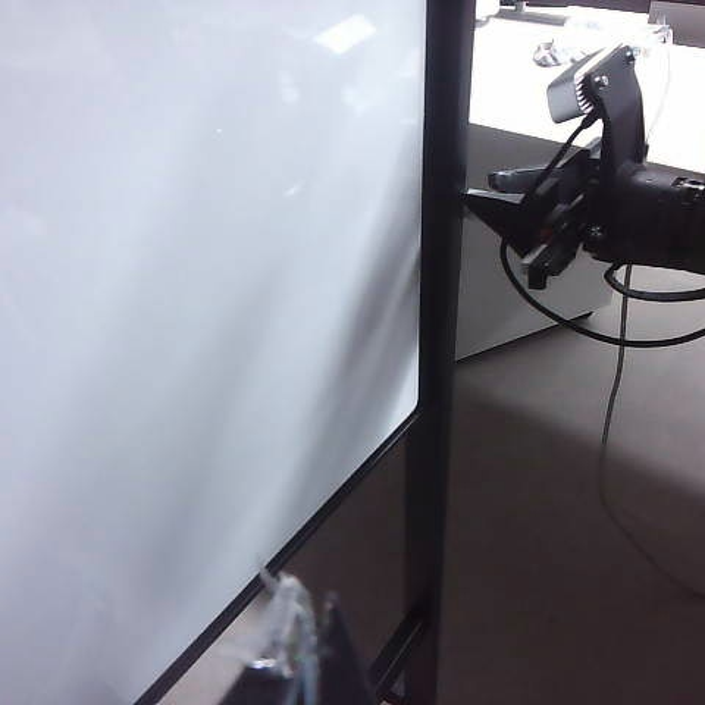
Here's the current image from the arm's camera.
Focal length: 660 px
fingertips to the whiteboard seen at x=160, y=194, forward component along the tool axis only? 210mm
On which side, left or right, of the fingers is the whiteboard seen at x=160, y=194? Left
